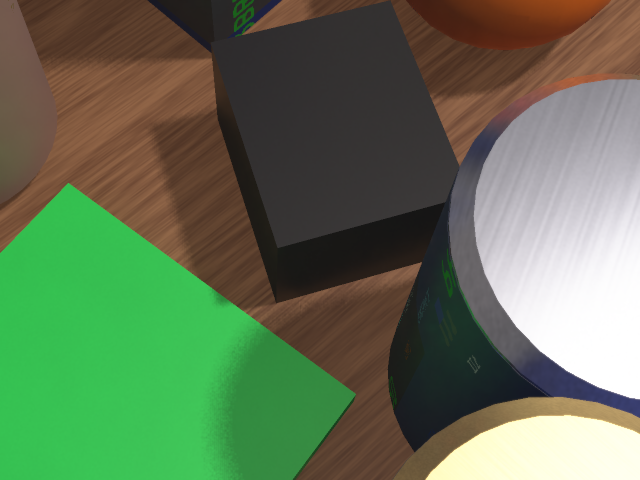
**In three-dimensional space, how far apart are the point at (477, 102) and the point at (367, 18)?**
5.9 centimeters.

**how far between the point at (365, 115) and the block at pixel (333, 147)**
1.4 centimeters.

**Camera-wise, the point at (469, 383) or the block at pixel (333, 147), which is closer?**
The point at (469, 383).

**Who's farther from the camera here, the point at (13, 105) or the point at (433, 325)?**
The point at (13, 105).

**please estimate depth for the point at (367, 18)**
27.9 centimeters.

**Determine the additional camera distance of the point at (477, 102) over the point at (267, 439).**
5.5 centimeters.

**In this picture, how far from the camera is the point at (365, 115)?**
26.7 centimeters.

